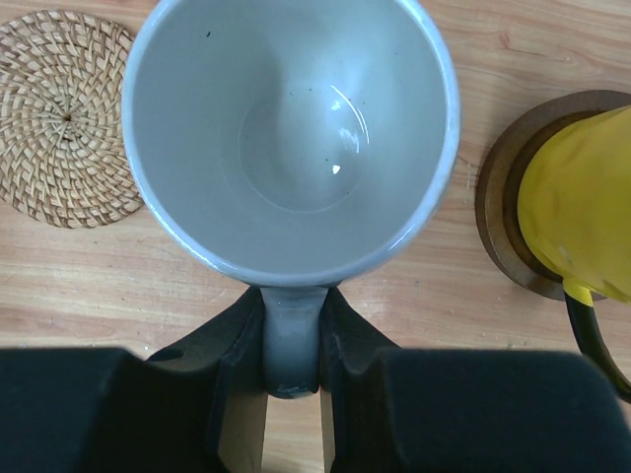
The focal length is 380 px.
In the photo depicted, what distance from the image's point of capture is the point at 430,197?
9.2cm

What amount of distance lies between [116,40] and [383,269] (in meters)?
0.178

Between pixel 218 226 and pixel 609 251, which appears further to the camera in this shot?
pixel 609 251

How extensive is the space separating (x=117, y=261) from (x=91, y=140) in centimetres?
6.4

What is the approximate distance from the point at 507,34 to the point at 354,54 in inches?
4.87

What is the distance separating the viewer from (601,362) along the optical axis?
0.542 feet

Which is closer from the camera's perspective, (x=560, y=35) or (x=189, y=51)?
(x=189, y=51)

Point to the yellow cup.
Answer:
(578, 212)

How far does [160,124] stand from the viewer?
3.90 inches

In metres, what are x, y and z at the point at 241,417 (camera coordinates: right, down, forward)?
(-0.017, 0.043, 0.090)

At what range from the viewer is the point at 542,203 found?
169 mm

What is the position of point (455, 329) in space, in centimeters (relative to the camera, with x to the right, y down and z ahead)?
(8.0, 5.4, 21.5)

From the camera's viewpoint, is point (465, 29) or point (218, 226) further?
point (465, 29)

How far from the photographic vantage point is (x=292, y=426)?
222mm

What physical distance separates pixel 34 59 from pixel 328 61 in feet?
0.519

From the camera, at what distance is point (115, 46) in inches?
7.33

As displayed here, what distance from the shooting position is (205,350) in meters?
0.077

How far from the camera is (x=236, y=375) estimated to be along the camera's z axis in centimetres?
8.2
